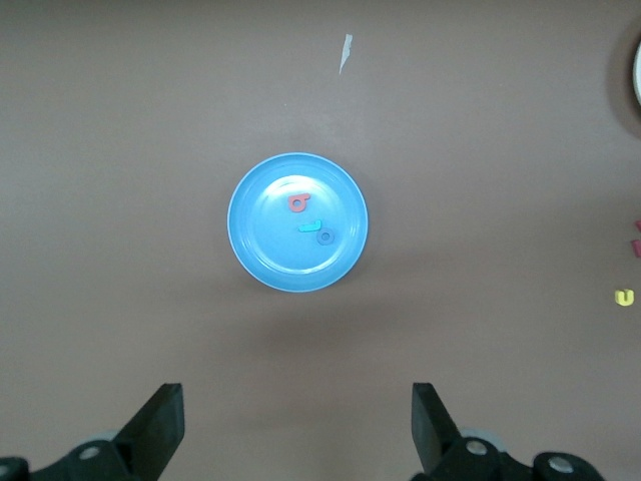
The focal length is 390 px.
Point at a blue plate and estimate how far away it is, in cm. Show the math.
Pixel: (296, 215)
Opposite edges: (248, 173), (347, 272)
Span in the image = sqrt((347 - 248)**2 + (272 - 173)**2) = 140 px
Real span ~ 19.7 cm
Distance from the camera = focal length * real span / span in the image = 390 * 19.7 / 140 = 54.9 cm
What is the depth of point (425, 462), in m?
0.129
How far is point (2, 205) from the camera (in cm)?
55.5
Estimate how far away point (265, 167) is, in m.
0.541
